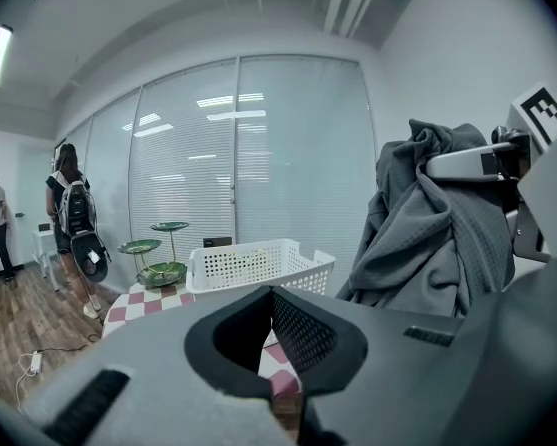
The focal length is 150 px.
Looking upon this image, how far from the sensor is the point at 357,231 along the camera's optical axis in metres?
1.09

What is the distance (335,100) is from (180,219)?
61.57 inches

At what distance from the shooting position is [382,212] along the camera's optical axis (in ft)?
0.67

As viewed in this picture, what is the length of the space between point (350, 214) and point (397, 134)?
32.03 inches

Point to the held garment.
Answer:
[438, 227]

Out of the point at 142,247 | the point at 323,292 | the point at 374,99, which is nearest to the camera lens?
the point at 323,292

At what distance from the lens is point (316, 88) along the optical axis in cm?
92.6

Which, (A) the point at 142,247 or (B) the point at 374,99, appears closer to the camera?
(A) the point at 142,247

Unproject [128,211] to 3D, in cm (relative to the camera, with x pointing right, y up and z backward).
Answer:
(-142.8, 8.8, -105.5)

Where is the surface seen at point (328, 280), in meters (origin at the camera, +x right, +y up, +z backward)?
(0.133, -0.154, -0.383)

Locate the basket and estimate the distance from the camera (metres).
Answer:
(248, 264), 0.526 metres

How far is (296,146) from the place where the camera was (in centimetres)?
99.6

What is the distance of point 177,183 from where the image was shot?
1025 millimetres

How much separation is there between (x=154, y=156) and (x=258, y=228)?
1110 mm

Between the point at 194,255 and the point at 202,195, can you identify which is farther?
the point at 202,195

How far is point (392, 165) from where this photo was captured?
153 mm

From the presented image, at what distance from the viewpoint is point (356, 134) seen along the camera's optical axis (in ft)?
3.22

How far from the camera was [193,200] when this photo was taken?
1044 millimetres

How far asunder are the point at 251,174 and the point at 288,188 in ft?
0.92
